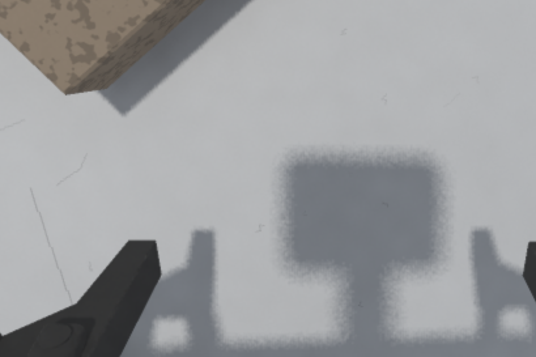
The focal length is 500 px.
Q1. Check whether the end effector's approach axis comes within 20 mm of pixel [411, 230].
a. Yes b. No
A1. b

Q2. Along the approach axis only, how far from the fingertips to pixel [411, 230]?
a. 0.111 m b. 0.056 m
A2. b

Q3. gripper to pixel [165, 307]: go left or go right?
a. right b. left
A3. b

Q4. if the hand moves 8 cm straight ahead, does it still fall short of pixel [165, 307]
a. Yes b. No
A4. b

